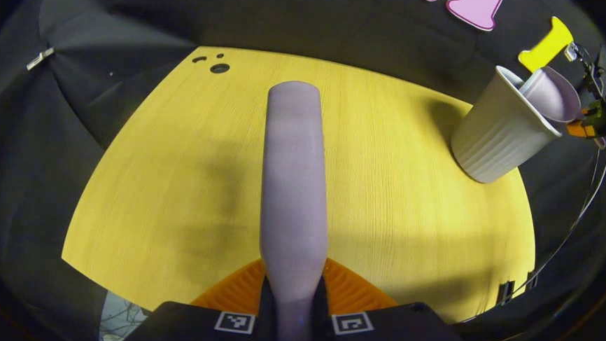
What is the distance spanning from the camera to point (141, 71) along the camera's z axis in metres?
0.515

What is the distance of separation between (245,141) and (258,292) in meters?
0.337

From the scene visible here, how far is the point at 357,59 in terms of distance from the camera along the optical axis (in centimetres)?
53.3

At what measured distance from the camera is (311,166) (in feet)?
0.383

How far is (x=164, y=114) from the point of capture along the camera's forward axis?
405 mm

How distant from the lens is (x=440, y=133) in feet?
1.594

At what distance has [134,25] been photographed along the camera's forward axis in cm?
36.6

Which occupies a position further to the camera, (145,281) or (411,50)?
(411,50)

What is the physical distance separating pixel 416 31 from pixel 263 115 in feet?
1.404

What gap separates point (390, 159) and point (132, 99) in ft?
2.650

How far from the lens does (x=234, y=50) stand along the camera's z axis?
1.837 feet

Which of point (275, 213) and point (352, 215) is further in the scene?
point (352, 215)

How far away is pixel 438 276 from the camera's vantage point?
0.306 meters

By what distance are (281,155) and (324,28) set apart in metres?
0.493

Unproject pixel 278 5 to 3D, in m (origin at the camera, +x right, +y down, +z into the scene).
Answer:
(-0.048, -0.413, 0.368)

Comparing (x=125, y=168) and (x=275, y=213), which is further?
(x=125, y=168)

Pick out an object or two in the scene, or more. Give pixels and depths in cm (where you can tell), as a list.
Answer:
- cable (586,205)
- lilac broom (293,181): 11.2 cm
- yellow desktop (180,181): 33.5 cm
- ribbed white garbage bin (499,131)
- lilac dustpan (551,96)

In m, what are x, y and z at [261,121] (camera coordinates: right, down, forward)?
(-0.082, -0.110, 0.427)
